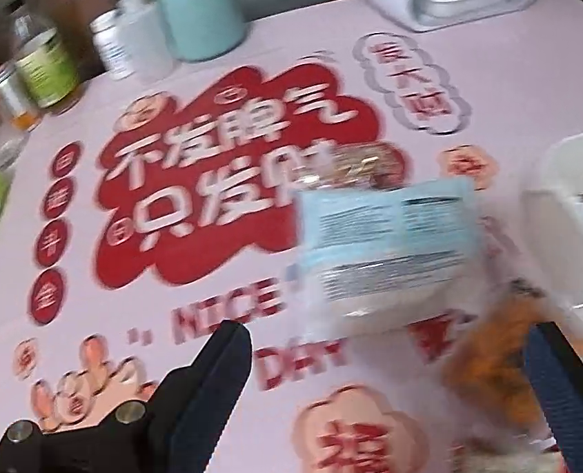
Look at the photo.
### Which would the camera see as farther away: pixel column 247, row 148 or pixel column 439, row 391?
Pixel column 247, row 148

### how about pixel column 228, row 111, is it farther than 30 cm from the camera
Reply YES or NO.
YES

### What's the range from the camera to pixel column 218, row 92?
51.3 cm

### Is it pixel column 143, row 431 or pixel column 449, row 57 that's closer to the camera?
Pixel column 143, row 431

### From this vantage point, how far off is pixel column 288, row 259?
35.3 cm

